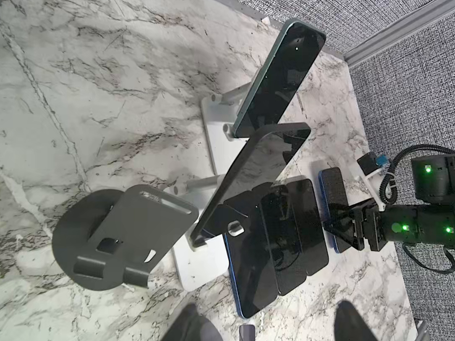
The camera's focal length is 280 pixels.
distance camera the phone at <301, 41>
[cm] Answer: 30.6 cm
